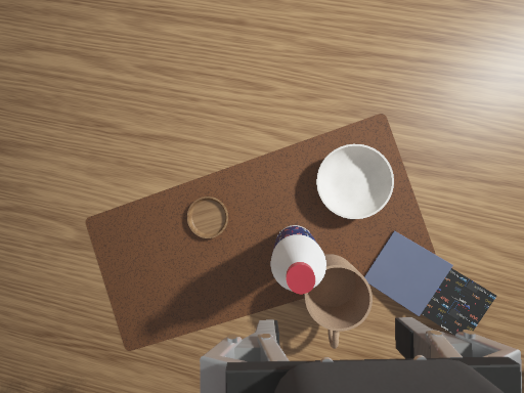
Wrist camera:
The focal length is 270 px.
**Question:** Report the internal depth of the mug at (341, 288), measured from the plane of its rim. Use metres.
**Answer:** 0.08

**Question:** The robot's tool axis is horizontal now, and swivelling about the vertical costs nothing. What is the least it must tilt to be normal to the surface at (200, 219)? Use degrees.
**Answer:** 90

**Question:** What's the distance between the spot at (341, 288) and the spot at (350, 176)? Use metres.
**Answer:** 0.19

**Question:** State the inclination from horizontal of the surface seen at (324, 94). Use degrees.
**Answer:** 0

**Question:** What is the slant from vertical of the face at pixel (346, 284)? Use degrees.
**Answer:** 90

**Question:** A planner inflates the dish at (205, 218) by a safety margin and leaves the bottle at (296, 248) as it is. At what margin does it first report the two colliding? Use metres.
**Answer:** 0.09

